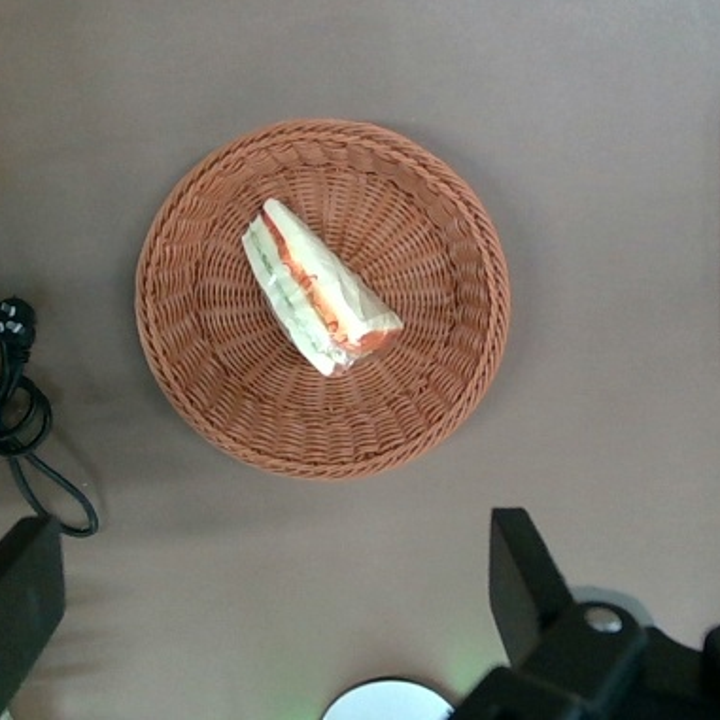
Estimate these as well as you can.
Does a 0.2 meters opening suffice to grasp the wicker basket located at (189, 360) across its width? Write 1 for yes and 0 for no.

0

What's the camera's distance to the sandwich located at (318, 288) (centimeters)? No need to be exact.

53 centimeters

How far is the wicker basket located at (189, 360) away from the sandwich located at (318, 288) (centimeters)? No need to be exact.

14 centimeters

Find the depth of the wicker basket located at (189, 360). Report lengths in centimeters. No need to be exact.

60 centimeters

